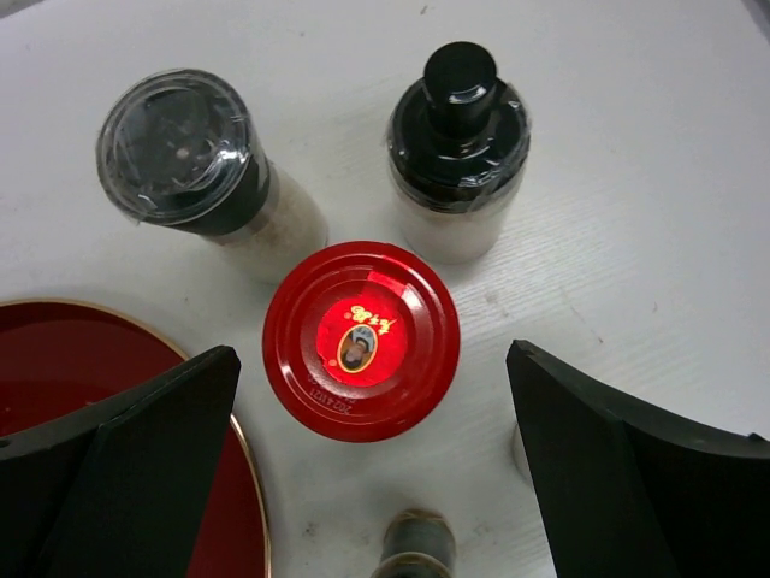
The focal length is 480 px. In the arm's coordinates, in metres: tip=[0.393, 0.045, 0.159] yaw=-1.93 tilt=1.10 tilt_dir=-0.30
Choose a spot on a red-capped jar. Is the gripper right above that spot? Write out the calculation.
Red-capped jar: at (362, 334)
Spot straight below the gripper: (372, 355)
Offset right in the image ≈ -0.003 m
Offset up in the image ≈ 0.007 m
Image right, in the arm's axes = (cos(yaw), sin(yaw)) = (cos(-1.93), sin(-1.93)) = (-0.352, -0.936)
Image up, in the arm's axes = (-sin(yaw), cos(yaw)) = (0.936, -0.352)
Move = offset right × image right + offset up × image up = -0.003 × (-0.352, -0.936) + 0.007 × (0.936, -0.352) = (0.008, 0.000) m
Target = tip + move = (0.393, 0.045) + (0.008, 0.000) = (0.401, 0.045) m
Length of the move = √(0.008² + 0.000²) = 0.008 m
Lined up (within 0.02 m)? 0.008 < 0.02, so yes
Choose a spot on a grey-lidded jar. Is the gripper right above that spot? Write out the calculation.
Grey-lidded jar: at (183, 165)
Spot straight below the gripper: (372, 355)
Offset right in the image ≈ -0.070 m
Offset up in the image ≈ 0.072 m
Image right, in the arm's axes = (cos(yaw), sin(yaw)) = (cos(-1.93), sin(-1.93)) = (-0.352, -0.936)
Image up, in the arm's axes = (-sin(yaw), cos(yaw)) = (0.936, -0.352)
Move = offset right × image right + offset up × image up = -0.070 × (-0.352, -0.936) + 0.072 × (0.936, -0.352) = (0.092, 0.040) m
Target = tip + move = (0.393, 0.045) + (0.092, 0.040) = (0.485, 0.085) m
Length of the move = √(0.092² + 0.040²) = 0.100 m
Lined up (within 0.02 m)? 0.100 ≥ 0.02, so no
